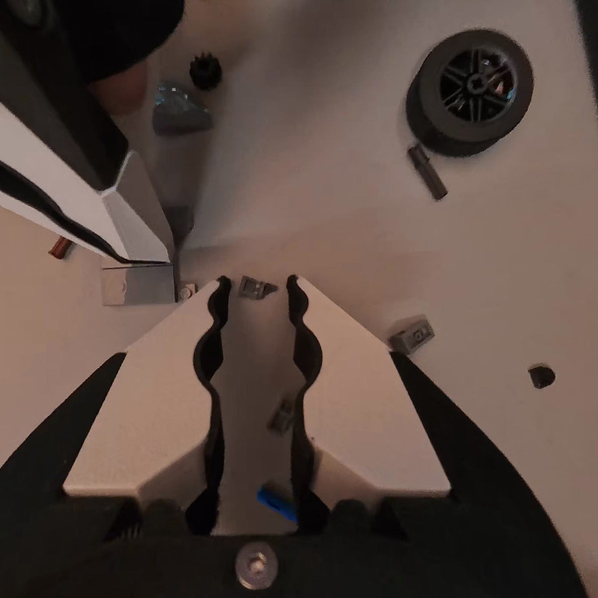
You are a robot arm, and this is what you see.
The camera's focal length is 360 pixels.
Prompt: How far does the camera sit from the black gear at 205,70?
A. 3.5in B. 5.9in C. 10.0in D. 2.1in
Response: B

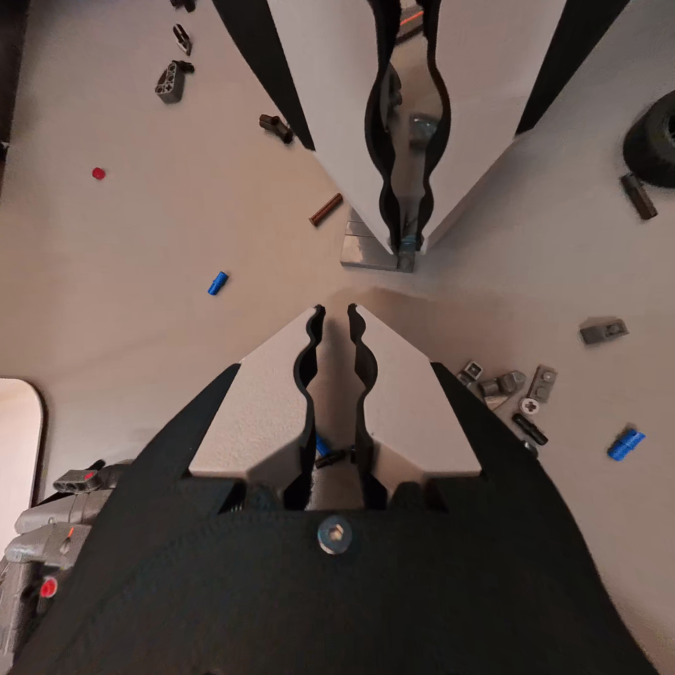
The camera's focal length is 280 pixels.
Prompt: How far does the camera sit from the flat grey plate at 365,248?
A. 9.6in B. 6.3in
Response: B

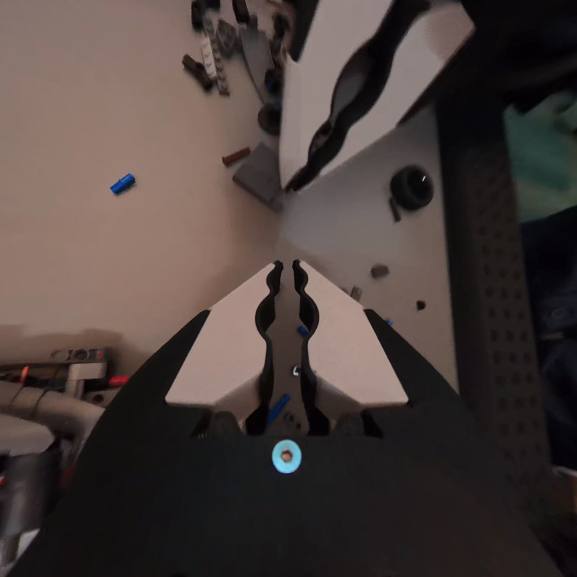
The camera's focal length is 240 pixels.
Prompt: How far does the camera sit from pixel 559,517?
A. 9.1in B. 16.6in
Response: A

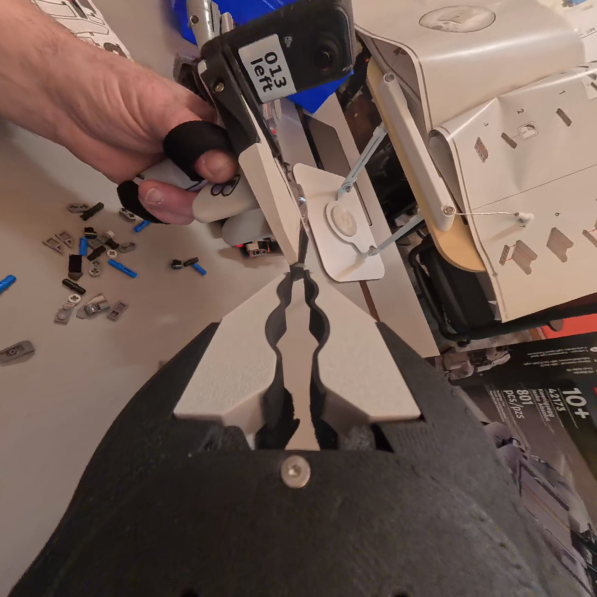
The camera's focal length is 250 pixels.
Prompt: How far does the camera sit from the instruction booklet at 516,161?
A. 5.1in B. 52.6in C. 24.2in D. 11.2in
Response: D

